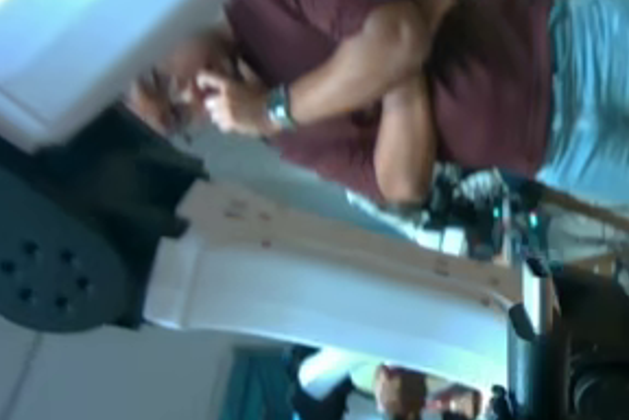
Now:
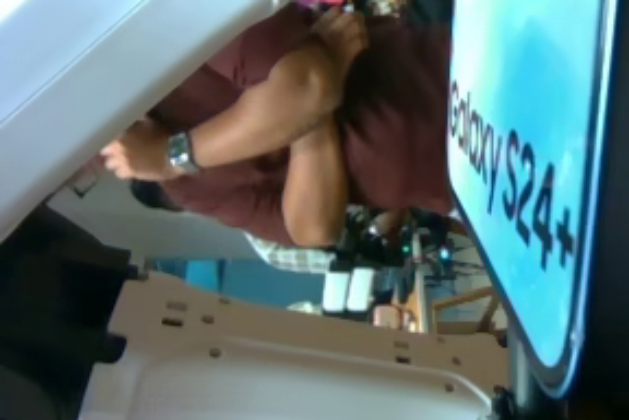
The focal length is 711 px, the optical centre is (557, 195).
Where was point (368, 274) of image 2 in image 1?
[459, 235]
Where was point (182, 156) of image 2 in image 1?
[279, 109]
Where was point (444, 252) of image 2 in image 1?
[533, 218]
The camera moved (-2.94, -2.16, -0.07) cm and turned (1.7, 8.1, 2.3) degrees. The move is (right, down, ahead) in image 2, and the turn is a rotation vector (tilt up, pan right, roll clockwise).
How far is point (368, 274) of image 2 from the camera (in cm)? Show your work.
Same point in image 1: (459, 235)
Lens distortion: small
Corrected for the turn = (459, 235) rotated by (-1.7, -8.1, -2.3) degrees = (356, 264)
Shift in x = 356 − 368 = -12 px
Pixels from centre = 356 − 557 = -201 px
Depth = (focal length × move right − pixels from centre × move ahead) ÷ shift = (711 × (-2.94) − (-201) × (-0.07)) ÷ (-12) = (-2090.34 − 14.07) ÷ (-12) = -2104.41 ÷ (-12) = 175.4 cm
